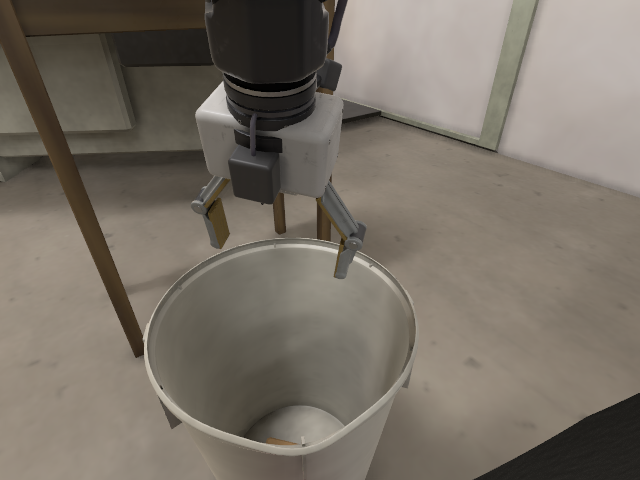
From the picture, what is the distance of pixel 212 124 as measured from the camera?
0.841ft

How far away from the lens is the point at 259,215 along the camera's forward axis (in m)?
1.375

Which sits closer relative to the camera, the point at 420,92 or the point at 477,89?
the point at 477,89

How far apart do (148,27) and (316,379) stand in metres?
0.660

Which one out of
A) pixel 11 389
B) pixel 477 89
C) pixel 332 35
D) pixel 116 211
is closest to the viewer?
pixel 332 35

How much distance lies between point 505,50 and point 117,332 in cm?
191.9

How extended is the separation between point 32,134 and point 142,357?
1.214 metres

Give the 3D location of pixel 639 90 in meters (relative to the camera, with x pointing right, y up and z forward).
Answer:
(1.210, 0.566, 1.385)

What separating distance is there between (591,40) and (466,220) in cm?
90.6

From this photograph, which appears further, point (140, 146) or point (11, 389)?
point (140, 146)

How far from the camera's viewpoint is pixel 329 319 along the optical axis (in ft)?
2.000

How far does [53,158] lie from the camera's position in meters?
0.569

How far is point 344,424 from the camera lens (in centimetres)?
69.5

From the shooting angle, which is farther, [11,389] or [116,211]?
[116,211]

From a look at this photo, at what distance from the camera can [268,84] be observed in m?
0.226

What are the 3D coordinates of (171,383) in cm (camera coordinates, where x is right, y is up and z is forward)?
(-17.2, -16.6, 42.4)

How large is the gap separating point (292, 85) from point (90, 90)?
152.7 cm

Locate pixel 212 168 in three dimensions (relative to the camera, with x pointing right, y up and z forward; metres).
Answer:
(-0.085, 0.057, 0.289)

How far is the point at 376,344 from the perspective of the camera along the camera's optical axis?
541 mm

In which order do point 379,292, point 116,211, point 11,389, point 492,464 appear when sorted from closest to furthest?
point 379,292 → point 492,464 → point 11,389 → point 116,211

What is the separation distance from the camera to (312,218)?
4.449 feet

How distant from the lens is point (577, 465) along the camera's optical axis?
0.018m

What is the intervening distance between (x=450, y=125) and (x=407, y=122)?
0.295 meters
